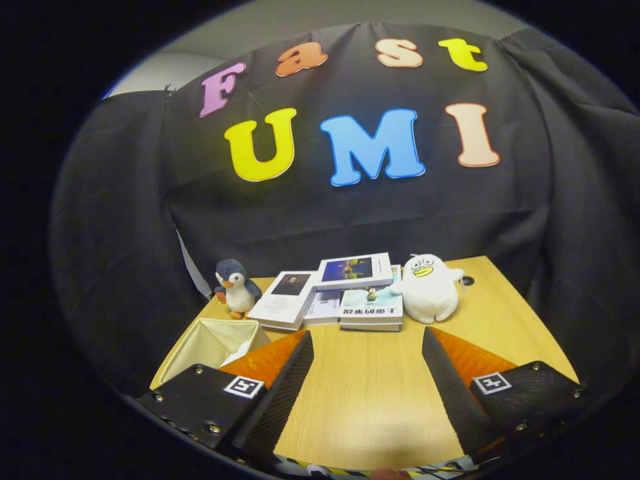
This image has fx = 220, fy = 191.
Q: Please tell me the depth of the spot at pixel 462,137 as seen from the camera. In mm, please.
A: Looks like 604 mm.
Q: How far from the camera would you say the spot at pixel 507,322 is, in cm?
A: The spot at pixel 507,322 sits about 38.6 cm away.
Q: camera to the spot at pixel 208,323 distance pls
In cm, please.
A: About 46.7 cm.
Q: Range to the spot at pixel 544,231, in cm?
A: Approximately 53.4 cm.
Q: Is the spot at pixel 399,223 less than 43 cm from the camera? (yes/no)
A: no
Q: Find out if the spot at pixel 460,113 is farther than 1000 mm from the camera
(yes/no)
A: no
